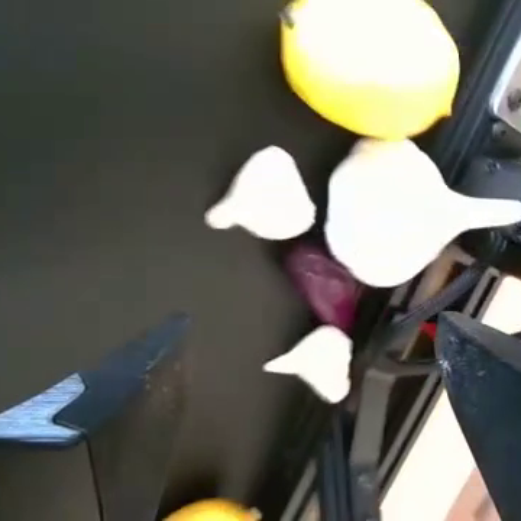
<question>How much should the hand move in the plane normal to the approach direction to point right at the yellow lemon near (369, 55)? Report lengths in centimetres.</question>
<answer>right by 1.7, then up by 6.5</answer>
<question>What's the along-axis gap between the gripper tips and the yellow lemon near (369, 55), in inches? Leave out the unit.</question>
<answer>2.8</answer>
